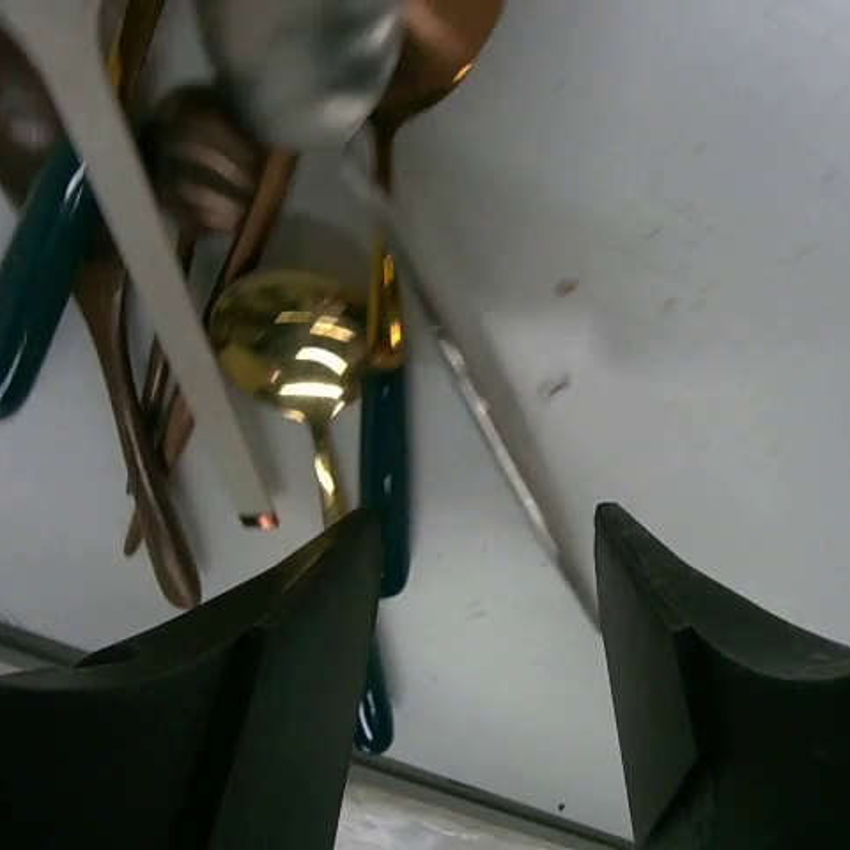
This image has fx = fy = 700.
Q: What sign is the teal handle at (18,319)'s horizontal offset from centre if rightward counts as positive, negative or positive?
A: negative
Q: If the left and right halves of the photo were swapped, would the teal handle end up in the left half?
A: no
